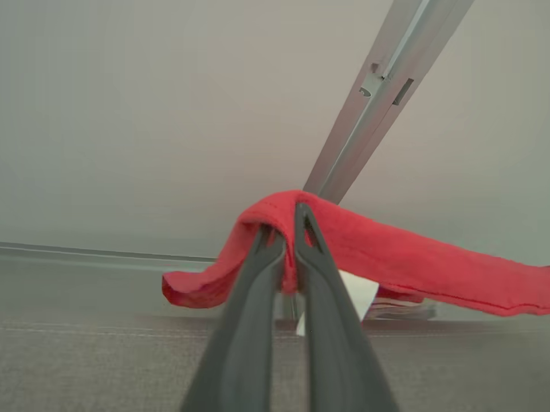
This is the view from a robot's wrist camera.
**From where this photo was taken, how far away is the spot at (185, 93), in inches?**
12.3 in

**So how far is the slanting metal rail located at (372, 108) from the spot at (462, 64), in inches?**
4.2 in

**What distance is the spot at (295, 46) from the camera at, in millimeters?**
281 mm

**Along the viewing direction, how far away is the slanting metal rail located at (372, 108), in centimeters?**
33.9 cm

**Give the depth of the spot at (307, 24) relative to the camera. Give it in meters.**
0.267 m

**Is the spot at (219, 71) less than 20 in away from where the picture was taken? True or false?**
true

